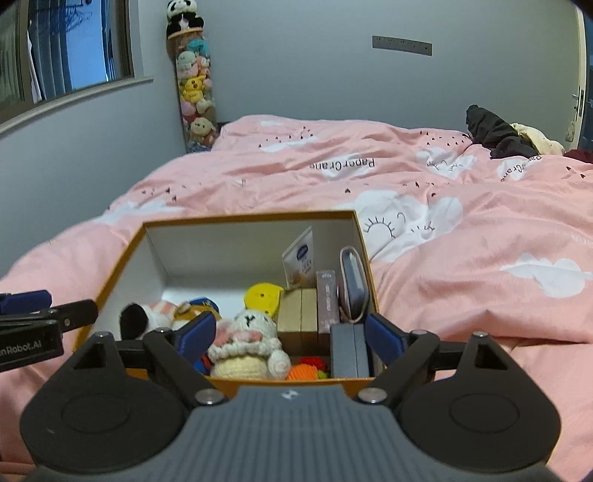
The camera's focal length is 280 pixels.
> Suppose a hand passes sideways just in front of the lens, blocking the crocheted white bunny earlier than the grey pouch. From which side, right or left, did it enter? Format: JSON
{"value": "left"}
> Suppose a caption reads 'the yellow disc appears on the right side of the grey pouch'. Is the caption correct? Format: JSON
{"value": "no"}
